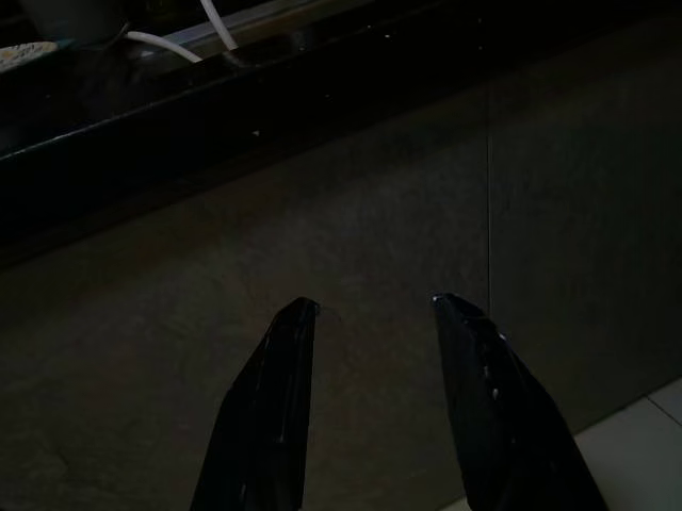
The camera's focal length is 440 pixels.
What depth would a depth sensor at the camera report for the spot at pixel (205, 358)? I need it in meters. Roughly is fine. around 0.35m
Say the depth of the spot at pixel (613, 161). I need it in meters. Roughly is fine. around 0.40m
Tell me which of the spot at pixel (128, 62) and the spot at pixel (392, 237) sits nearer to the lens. the spot at pixel (392, 237)
